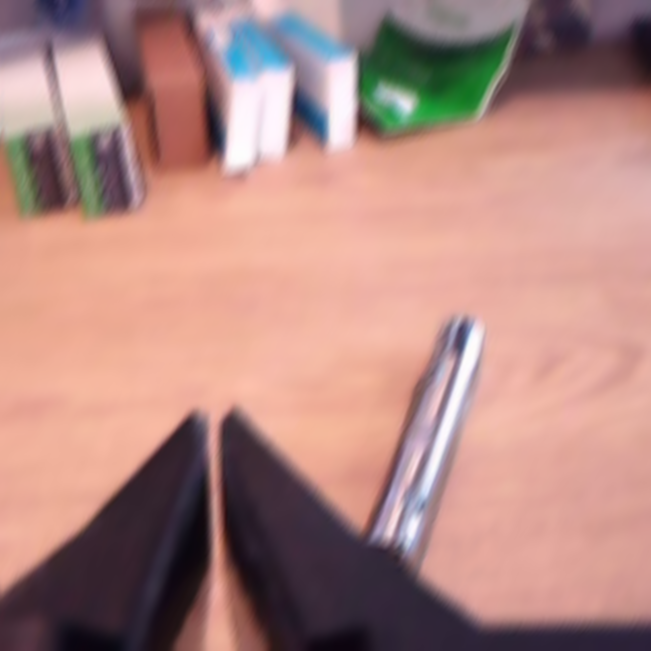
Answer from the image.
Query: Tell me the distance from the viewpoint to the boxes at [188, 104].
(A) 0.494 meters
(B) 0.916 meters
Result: (A) 0.494 meters
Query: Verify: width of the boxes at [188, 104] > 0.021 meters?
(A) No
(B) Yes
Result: (B) Yes
